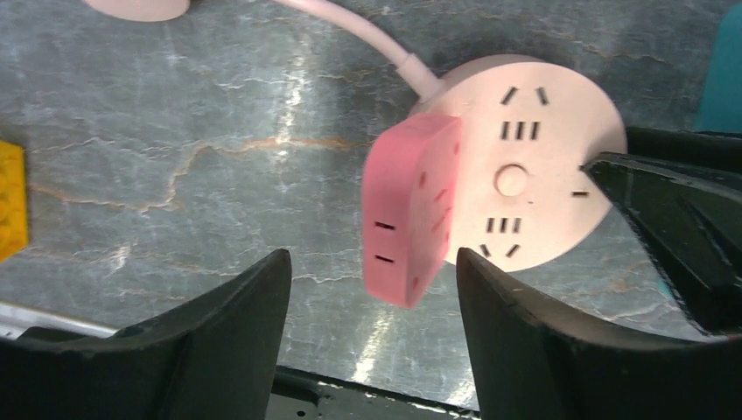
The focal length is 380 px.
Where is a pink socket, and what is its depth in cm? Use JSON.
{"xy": [410, 171], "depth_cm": 12.5}
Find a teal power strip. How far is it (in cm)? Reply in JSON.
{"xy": [719, 111], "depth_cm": 16.6}
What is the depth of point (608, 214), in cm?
20.8
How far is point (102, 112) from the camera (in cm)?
18.4
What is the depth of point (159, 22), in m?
0.166
